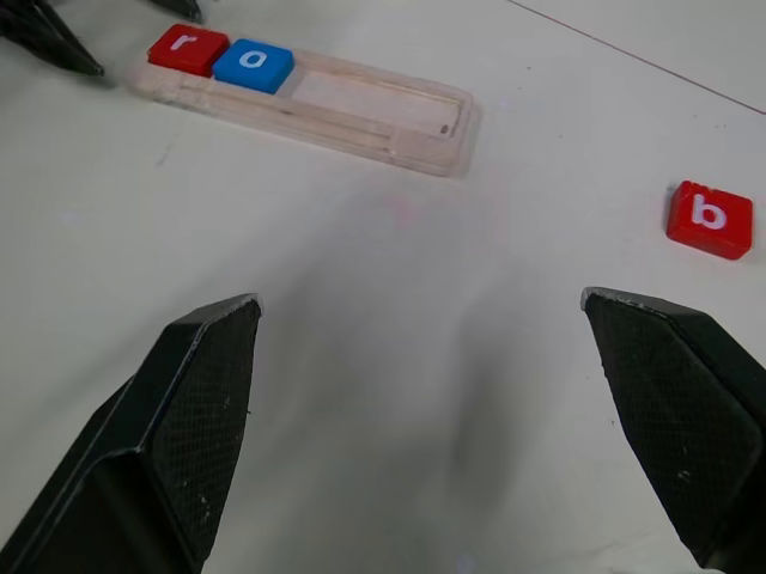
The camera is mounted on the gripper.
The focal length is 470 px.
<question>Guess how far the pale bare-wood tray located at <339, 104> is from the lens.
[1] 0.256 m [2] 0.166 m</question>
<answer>[1] 0.256 m</answer>
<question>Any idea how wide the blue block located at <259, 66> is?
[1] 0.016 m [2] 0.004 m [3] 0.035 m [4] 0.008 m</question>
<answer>[3] 0.035 m</answer>
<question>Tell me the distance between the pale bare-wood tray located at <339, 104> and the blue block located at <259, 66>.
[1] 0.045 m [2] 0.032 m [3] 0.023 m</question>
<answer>[1] 0.045 m</answer>
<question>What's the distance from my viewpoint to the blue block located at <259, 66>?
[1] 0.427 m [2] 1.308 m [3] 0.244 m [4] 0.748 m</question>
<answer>[3] 0.244 m</answer>
